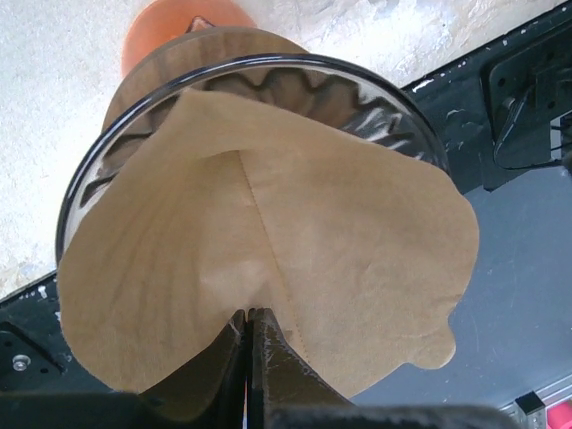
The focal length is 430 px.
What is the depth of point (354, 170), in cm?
13.2
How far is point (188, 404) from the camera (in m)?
0.073
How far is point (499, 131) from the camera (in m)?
0.341
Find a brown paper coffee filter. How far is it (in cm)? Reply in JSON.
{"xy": [258, 212], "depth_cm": 15.0}
